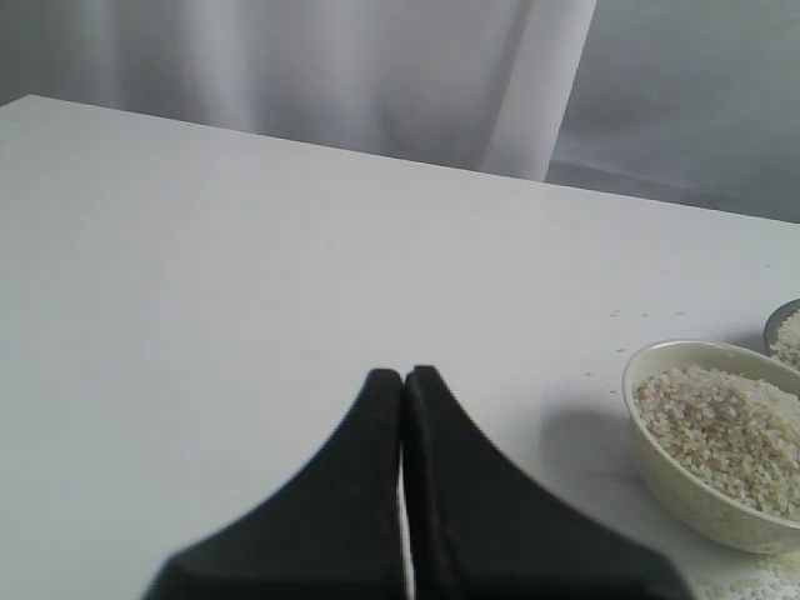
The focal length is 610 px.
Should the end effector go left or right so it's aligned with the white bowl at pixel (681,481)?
right

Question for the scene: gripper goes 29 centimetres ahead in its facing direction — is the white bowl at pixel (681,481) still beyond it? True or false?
false

